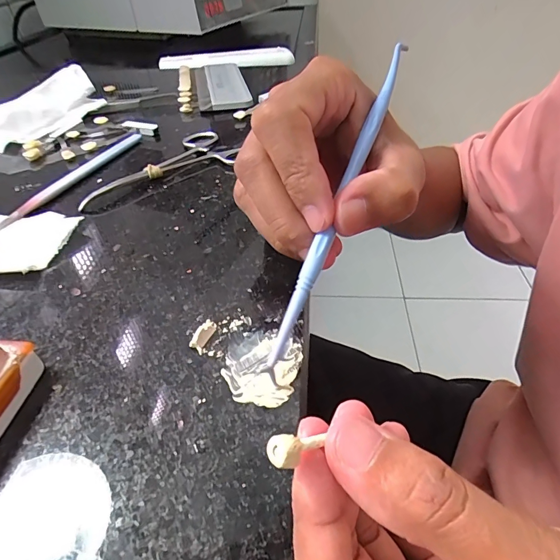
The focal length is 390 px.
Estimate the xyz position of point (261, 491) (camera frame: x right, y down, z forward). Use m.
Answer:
(-0.005, 0.061, 0.113)

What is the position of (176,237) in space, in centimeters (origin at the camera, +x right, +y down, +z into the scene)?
(-5.6, -2.3, 21.0)

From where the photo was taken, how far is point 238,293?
176mm

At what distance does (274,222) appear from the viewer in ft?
0.50

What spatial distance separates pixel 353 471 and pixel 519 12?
1.19 metres

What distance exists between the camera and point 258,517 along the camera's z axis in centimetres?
10.8

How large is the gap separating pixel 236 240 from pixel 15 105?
0.843 ft

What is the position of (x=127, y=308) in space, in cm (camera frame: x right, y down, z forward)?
(-6.7, 1.2, 17.1)

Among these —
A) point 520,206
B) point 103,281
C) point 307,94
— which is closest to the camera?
point 307,94

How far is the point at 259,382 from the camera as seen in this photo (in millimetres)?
141

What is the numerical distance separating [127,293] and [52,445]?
0.07 meters

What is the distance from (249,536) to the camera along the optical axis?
0.10 m

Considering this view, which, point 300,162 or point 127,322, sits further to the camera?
point 127,322

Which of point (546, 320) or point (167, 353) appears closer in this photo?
point (167, 353)

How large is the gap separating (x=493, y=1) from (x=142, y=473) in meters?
1.17

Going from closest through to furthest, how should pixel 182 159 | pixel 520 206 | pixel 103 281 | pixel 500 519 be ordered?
pixel 500 519 < pixel 103 281 < pixel 182 159 < pixel 520 206

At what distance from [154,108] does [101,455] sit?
0.34 metres

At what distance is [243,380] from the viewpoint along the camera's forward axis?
5.59 inches

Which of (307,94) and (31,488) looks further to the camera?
(307,94)

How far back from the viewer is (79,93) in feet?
1.15

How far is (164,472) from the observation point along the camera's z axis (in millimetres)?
118

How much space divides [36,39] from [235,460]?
936 mm

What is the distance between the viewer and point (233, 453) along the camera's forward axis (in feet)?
0.40
